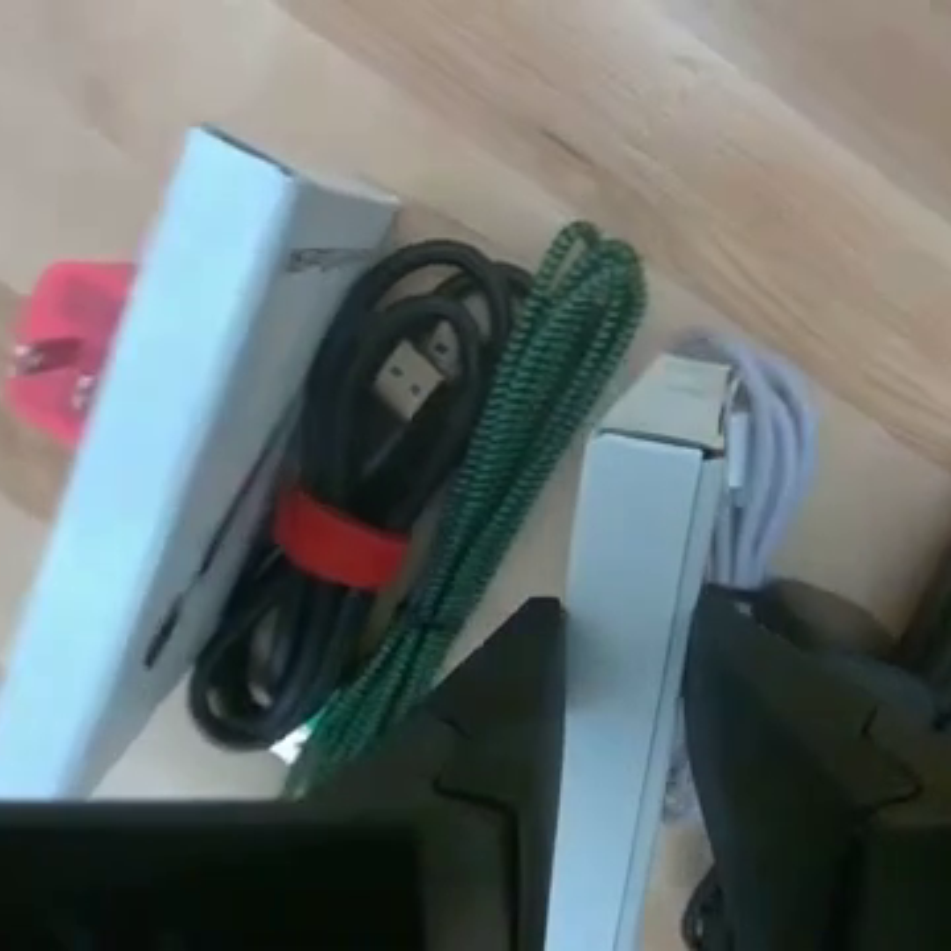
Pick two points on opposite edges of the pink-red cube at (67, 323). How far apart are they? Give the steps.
Actual size ≈ 3.4 cm
Endpoints: (32, 426), (89, 262)
Size in pixels = sqrt((89 - 32)^2 + (426 - 262)^2) = 174 px
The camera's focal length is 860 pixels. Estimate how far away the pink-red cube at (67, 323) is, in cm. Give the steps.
Distance = focal length * actual size / size in pixels = 860 * 3.4 / 174 = 16.8 cm
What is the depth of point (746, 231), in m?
0.190
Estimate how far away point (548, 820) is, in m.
0.080
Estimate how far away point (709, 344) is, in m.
0.196
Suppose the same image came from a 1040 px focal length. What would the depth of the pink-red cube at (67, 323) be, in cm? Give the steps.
Distance = focal length * actual size / size in pixels = 1040 * 3.4 / 174 = 20.3 cm
